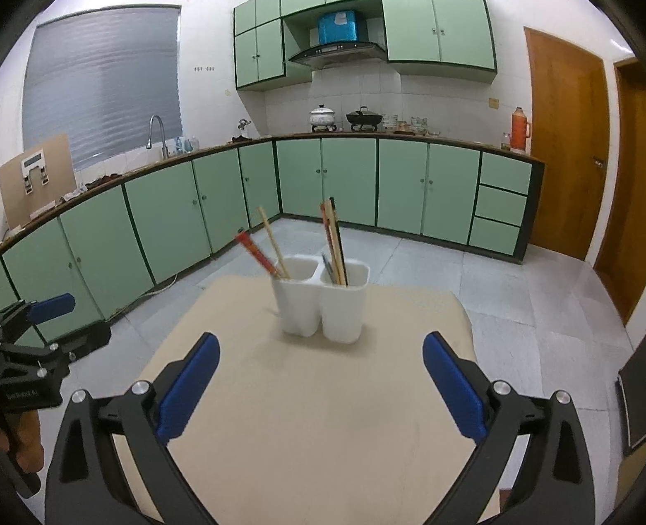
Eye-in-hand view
closest between the white two-compartment utensil holder located at <323, 301> and the beige table located at <320, 408> - The beige table
the point at <533, 203> camera range - 1.2m
the point at <186, 230> observed depth - 1.5m
the point at <287, 87> camera range - 2.2m
measured depth of the point at <465, 100> - 1.5m
the white two-compartment utensil holder located at <323, 301> to the point at <533, 203> dist - 1.7m
the point at <211, 144> distance from lens - 2.0m
distance between the point at <465, 100> and the beige table located at <320, 408> - 2.3m
